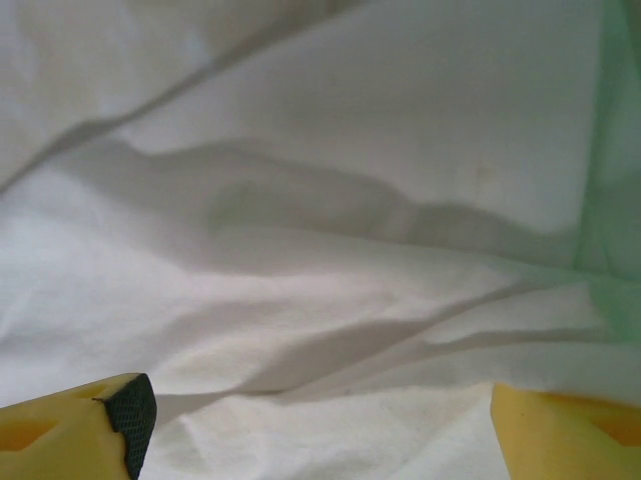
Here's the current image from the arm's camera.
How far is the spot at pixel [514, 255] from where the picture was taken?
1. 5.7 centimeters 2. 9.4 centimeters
2

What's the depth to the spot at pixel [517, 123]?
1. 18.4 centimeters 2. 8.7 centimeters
2

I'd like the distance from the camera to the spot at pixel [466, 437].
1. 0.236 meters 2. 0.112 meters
2

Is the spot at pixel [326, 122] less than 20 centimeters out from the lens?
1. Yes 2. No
1

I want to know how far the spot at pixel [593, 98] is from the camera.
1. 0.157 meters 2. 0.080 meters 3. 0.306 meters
2

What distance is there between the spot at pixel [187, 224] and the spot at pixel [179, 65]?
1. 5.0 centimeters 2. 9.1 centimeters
1

